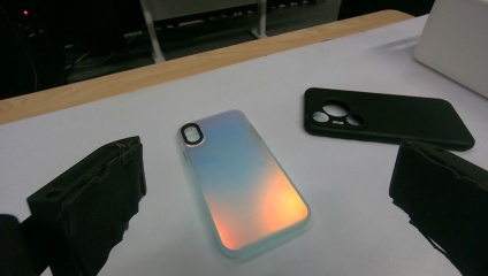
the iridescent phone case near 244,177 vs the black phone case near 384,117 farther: the black phone case
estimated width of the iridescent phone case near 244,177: 7.6 cm
